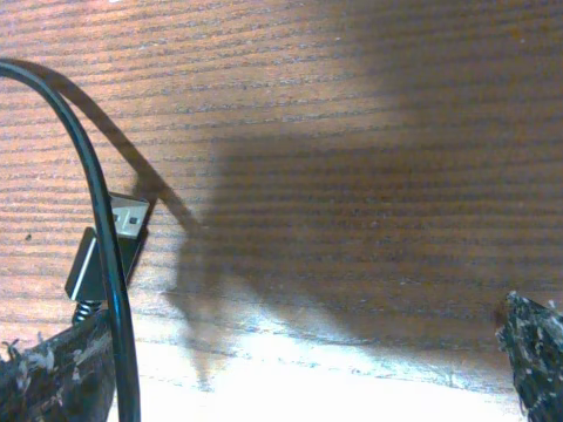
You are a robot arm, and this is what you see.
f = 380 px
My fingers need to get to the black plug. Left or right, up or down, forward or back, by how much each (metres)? 0.063 meters to the left / 0.006 meters up / 0.017 meters forward
